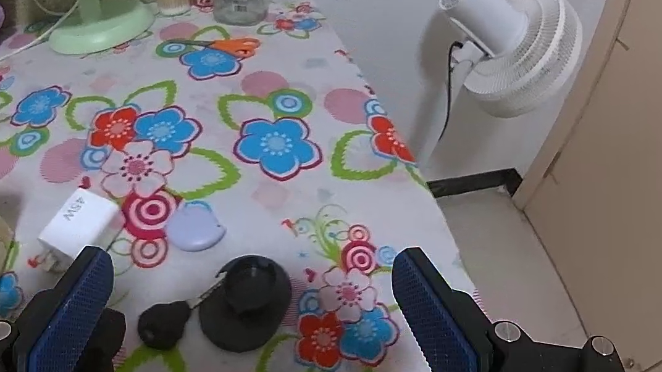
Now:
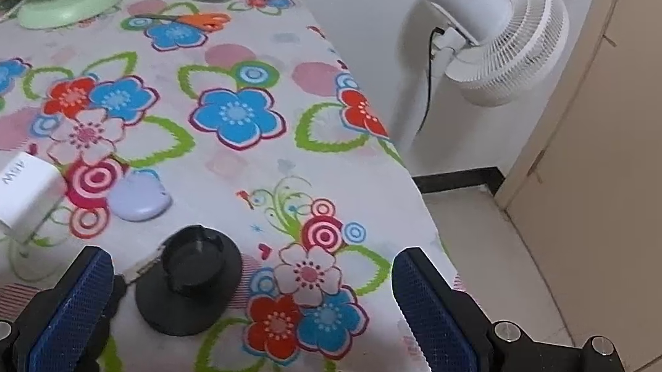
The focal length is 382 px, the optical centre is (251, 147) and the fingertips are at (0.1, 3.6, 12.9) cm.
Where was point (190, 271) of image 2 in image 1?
[247, 295]
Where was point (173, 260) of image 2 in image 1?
[233, 287]
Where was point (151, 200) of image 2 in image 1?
[207, 232]
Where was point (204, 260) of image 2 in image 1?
[259, 285]
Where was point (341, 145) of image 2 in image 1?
[373, 172]
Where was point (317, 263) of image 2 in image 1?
[355, 283]
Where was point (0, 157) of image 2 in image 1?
[55, 190]
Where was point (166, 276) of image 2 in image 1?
[227, 301]
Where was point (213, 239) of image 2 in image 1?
[266, 266]
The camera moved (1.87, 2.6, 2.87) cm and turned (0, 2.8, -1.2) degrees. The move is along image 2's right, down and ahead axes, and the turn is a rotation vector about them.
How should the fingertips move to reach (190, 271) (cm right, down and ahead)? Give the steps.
Match in image 1: (247, 295)
Lens distortion: too large to triangulate
Depth: about 20.7 cm
Right of the camera: about -3.5 cm
Down from the camera: about 7.0 cm
Offset = (right, down, depth) - fingertips = (-3.5, 7.0, 20.7) - (0.1, 3.6, 12.9) = (-3.6, 3.4, 7.8) cm
Is that point where the fingertips would close? no
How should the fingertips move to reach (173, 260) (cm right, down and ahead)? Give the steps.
Match in image 1: (233, 287)
Lens distortion: small
Corrected for the turn = (233, 287) rotated by (0, -2.8, 1.2) degrees = (211, 287)
Shift in x = 211 - 173 = 38 px
Pixels from centre = 211 - 251 = -40 px
Depth = (focal length * move right - pixels from centre * move ahead) / shift = (382 * 1.87 - (-40) * 2.87) / 38 = (714.34 - (-114.8)) / 38 = 829.14 / 38 = 21.8 cm
Right of the camera: about -4.6 cm
Down from the camera: about 6.8 cm
Offset = (right, down, depth) - fingertips = (-4.6, 6.8, 21.8) - (0.1, 3.6, 12.9) = (-4.7, 3.2, 8.9) cm
Is that point where the fingertips would close? no
